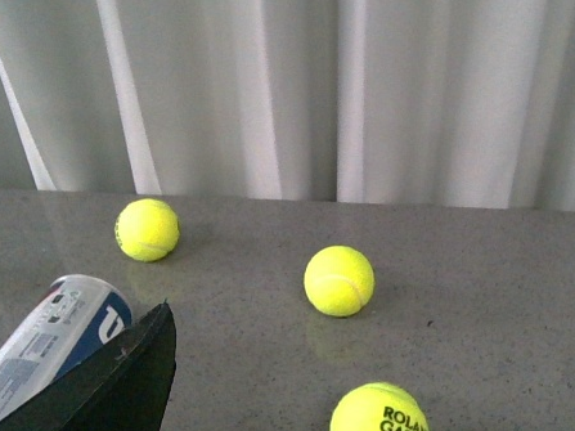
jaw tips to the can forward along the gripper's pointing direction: 9.3 in.
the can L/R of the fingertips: Left.
